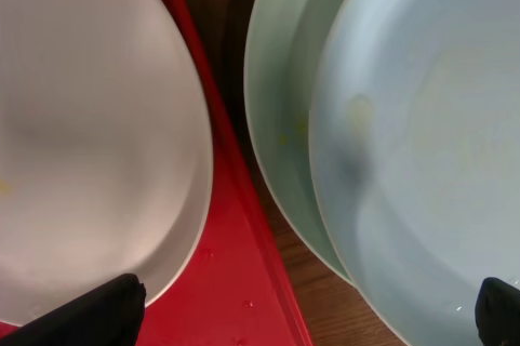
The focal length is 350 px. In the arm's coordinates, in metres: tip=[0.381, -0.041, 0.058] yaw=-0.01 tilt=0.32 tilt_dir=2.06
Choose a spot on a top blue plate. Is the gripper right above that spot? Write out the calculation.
Top blue plate: pixel (484, 157)
Going straight down, the gripper lands at: (325, 238)
Offset right in the image: about 0.061 m
Offset up in the image: about 0.033 m
Image right, in the arm's axes = (cos(yaw), sin(yaw)) = (cos(-0.01), sin(-0.01)) = (1.000, -0.010)
Image up, in the arm's axes = (-sin(yaw), cos(yaw)) = (0.010, 1.000)
Move = offset right * image right + offset up * image up = 0.061 * (1.000, -0.010) + 0.033 * (0.010, 1.000) = (0.061, 0.032) m
Target = tip + move = (0.381, -0.041) + (0.061, 0.032) = (0.442, -0.009) m
Distance to move = sqrt(0.061^2 + 0.032^2) = 0.069 m
Lined up (within 0.02 m)? 0.069 >= 0.02, so no
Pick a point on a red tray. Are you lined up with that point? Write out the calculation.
Red tray: pixel (225, 307)
Going straight down, the gripper lands at: (325, 238)
Offset right in the image: about -0.053 m
Offset up in the image: about -0.048 m
Image right, in the arm's axes = (cos(yaw), sin(yaw)) = (cos(-0.01), sin(-0.01)) = (1.000, -0.010)
Image up, in the arm's axes = (-sin(yaw), cos(yaw)) = (0.010, 1.000)
Move = offset right * image right + offset up * image up = -0.053 * (1.000, -0.010) + (-0.048) * (0.010, 1.000) = (-0.053, -0.047) m
Target = tip + move = (0.381, -0.041) + (-0.053, -0.047) = (0.328, -0.088) m
Distance to move = sqrt((-0.053)^2 + (-0.047)^2) = 0.071 m
Lined up (within 0.02 m)? 0.071 >= 0.02, so no
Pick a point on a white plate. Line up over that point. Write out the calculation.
White plate: pixel (63, 134)
Going straight down, the gripper lands at: (325, 238)
Offset right in the image: about -0.126 m
Offset up in the image: about 0.038 m
Image right, in the arm's axes = (cos(yaw), sin(yaw)) = (cos(-0.01), sin(-0.01)) = (1.000, -0.010)
Image up, in the arm's axes = (-sin(yaw), cos(yaw)) = (0.010, 1.000)
Move = offset right * image right + offset up * image up = -0.126 * (1.000, -0.010) + 0.038 * (0.010, 1.000) = (-0.126, 0.039) m
Target = tip + move = (0.381, -0.041) + (-0.126, 0.039) = (0.255, -0.002) m
Distance to move = sqrt((-0.126)^2 + 0.039^2) = 0.132 m
Lined up before the move (within 0.02 m)? 0.132 >= 0.02, so no
